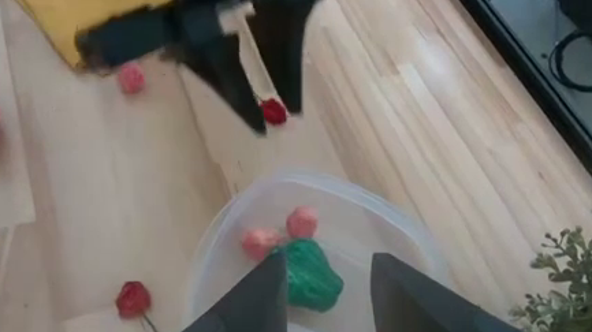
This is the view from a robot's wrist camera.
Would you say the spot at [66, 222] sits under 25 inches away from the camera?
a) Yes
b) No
a
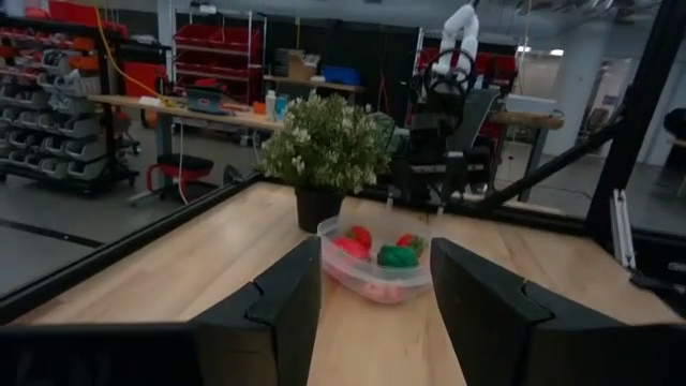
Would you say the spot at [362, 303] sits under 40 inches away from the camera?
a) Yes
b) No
a
